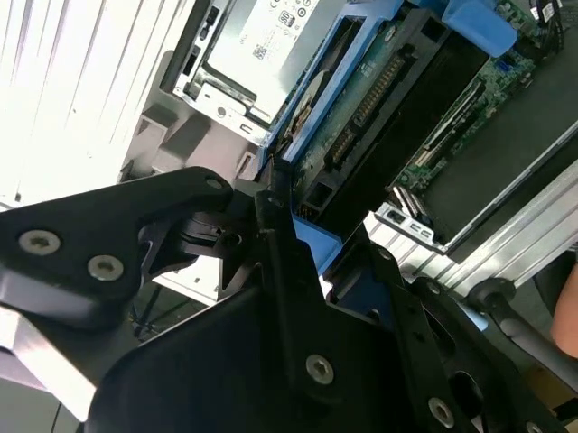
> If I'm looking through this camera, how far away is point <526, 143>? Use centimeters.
37.0 cm.
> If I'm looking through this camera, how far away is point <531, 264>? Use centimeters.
61.7 cm.
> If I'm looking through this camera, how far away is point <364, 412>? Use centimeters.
6.9 cm.
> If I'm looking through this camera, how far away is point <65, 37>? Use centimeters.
45.0 cm.
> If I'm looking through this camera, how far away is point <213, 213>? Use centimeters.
11.1 cm.
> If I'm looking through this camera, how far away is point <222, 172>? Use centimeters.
53.2 cm.
